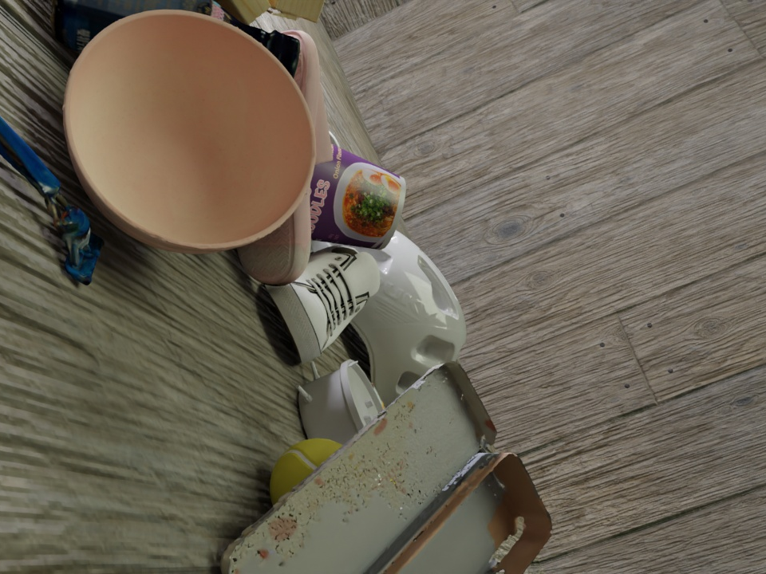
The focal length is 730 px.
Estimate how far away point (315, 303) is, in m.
0.707
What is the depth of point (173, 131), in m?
0.416
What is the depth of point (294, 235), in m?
0.617
